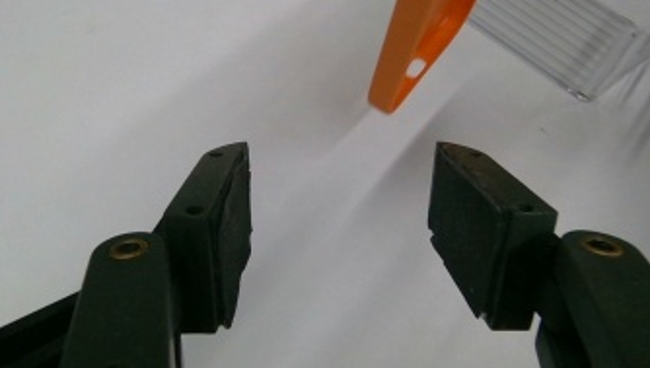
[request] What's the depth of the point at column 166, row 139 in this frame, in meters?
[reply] 0.219 m
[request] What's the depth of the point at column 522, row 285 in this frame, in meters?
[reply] 0.080 m
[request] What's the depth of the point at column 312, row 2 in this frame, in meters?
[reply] 0.275 m
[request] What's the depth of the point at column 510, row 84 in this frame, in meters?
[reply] 0.269 m
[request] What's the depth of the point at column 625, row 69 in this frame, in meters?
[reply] 0.248 m
